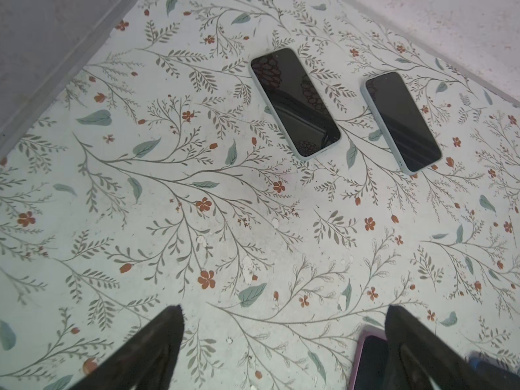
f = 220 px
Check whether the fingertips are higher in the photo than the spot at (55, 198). No.
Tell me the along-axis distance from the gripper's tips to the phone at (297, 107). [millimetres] Still 250 mm.
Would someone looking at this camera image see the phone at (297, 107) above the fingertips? Yes.
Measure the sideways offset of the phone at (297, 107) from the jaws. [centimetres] It's 2.1 cm right.
